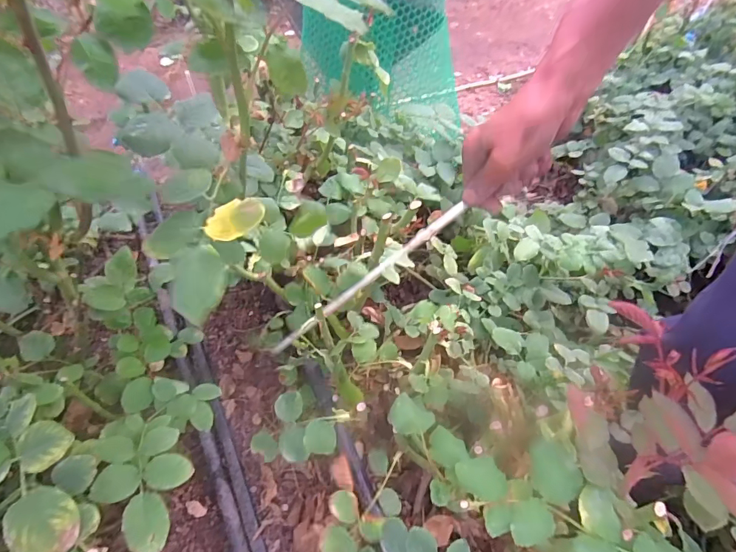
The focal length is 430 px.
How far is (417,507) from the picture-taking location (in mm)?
487

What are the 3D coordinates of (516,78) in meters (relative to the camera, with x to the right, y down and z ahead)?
(0.564, -0.753, 1.631)

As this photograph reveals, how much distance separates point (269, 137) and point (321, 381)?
359mm

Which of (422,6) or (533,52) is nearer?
(422,6)

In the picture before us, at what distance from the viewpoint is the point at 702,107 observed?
3.350 feet

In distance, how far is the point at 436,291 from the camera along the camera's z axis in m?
0.667

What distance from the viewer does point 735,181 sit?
918 millimetres

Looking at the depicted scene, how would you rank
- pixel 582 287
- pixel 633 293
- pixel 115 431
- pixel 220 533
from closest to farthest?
pixel 115 431
pixel 220 533
pixel 582 287
pixel 633 293

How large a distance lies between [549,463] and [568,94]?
0.895 ft

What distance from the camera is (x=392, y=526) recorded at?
33.9 cm

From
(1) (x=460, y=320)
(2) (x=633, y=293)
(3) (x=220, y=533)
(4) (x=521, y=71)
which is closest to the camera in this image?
(3) (x=220, y=533)

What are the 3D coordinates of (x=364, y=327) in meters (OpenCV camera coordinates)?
(-0.005, 0.063, 0.528)

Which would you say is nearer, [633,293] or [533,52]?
[633,293]

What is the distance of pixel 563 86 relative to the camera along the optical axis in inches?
12.83

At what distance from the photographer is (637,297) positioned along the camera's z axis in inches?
30.81

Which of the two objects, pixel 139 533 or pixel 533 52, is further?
pixel 533 52

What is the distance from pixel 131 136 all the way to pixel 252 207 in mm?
135

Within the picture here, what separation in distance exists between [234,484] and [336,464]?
0.489 feet

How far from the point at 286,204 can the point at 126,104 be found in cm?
21.7

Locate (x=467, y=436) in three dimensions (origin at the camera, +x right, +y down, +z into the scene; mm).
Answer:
(119, 191, 511)

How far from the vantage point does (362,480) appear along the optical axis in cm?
43.0

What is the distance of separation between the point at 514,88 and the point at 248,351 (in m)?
1.464

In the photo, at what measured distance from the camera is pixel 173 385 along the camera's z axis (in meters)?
0.452
